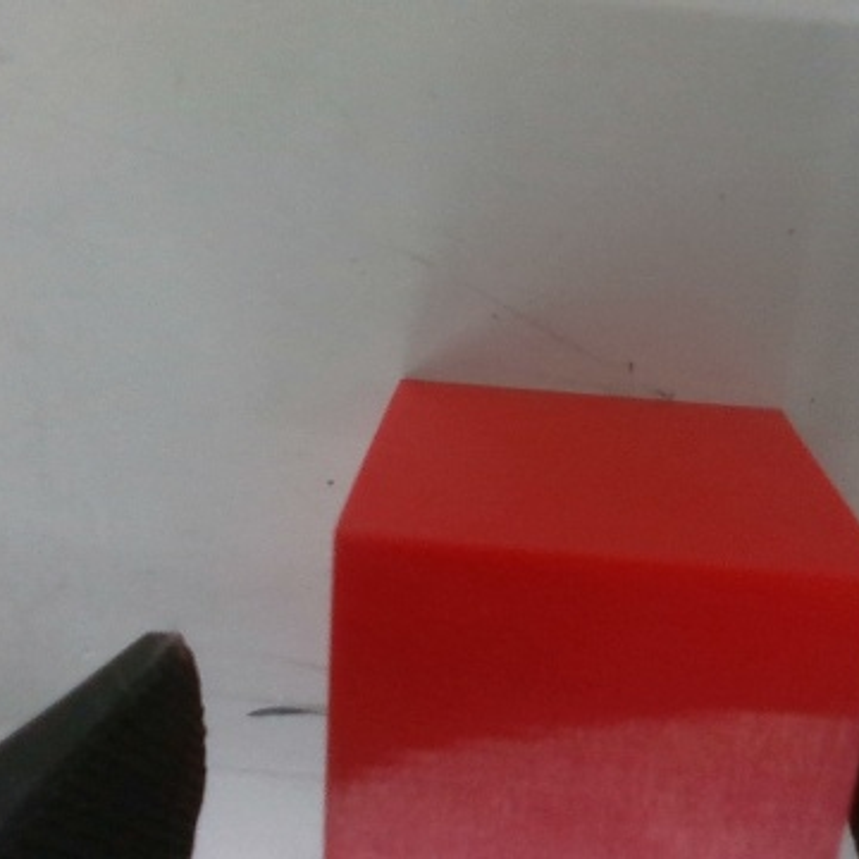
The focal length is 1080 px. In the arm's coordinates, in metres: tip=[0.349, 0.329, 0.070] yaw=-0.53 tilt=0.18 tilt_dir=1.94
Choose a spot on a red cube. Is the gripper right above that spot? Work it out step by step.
Red cube: pixel (607, 595)
Spot straight below the gripper: (527, 715)
Error right in the picture ~ 0.009 m
Error up in the picture ~ 0.019 m
Picture right, in the arm's axes = (cos(yaw), sin(yaw)) = (cos(-0.53), sin(-0.53)) = (0.863, -0.506)
Picture up, in the arm's axes = (-sin(yaw), cos(yaw)) = (0.506, 0.863)
Move = error right * picture right + error up * picture up = 0.009 * (0.863, -0.506) + 0.019 * (0.506, 0.863) = (0.017, 0.012) m
Target = tip + move = (0.349, 0.329) + (0.017, 0.012) = (0.366, 0.341) m
Distance to move = sqrt(0.017**2 + 0.012**2) = 0.021 m
Lined up (within 0.02 m)? 0.021 >= 0.02, so no
